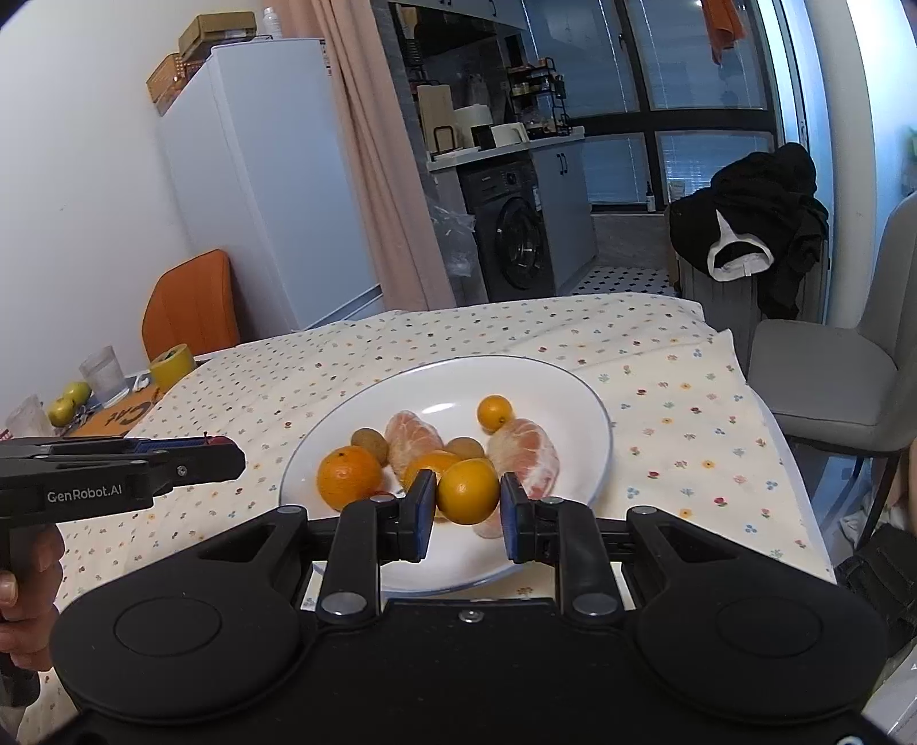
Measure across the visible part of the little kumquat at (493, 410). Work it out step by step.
Real size ~ 2.5 cm
Opposite edges: (479, 423), (507, 400)
Apparent size = sqrt((507 - 479)**2 + (423 - 400)**2) = 36 px
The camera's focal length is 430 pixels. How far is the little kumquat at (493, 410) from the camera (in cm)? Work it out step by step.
Depth = focal length * real size / apparent size = 430 * 2.5 / 36 = 29.9 cm
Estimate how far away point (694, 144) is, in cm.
201.9
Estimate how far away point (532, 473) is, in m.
0.234
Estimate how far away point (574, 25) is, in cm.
198.8
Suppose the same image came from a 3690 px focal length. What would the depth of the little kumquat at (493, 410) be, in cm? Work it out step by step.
Depth = focal length * real size / apparent size = 3690 * 2.5 / 36 = 256.2 cm
